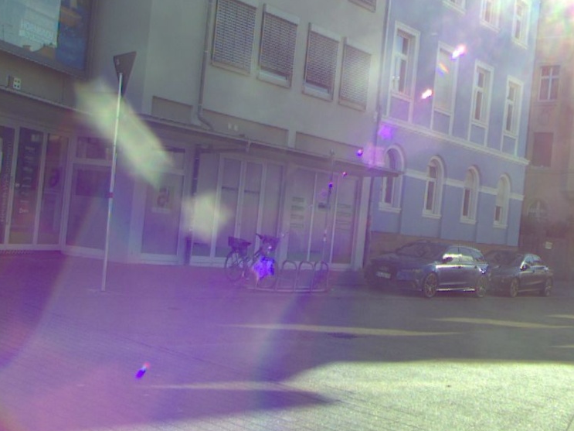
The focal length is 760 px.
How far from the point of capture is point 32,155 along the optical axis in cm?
1895

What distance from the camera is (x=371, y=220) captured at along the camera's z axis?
82.0 feet

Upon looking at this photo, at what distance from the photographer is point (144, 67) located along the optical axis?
17972 mm

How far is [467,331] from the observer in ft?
47.9

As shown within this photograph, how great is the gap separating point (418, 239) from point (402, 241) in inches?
40.4

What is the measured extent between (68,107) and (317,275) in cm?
897

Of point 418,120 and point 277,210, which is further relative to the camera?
point 418,120

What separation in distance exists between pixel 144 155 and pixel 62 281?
481cm

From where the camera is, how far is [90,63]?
18.2 m

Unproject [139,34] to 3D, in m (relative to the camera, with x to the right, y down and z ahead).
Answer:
(-3.47, -4.10, 18.05)

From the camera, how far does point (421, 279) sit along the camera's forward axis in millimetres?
20110

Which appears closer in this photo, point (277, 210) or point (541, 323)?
point (541, 323)

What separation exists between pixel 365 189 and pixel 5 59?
12191 mm

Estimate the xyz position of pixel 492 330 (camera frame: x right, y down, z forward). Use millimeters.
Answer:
(4114, 2207, 15149)

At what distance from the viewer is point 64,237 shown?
61.0 ft

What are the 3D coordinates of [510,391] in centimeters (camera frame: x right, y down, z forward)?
(249, 188, 844)

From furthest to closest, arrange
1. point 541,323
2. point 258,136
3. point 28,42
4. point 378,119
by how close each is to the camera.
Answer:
point 378,119 > point 258,136 > point 541,323 > point 28,42

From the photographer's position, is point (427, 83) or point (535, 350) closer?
point (535, 350)

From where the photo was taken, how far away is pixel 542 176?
41803 mm

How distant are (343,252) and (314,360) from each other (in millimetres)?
15013

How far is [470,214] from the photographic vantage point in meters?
30.5

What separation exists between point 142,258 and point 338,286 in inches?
197

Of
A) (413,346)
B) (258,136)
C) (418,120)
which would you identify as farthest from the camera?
(418,120)
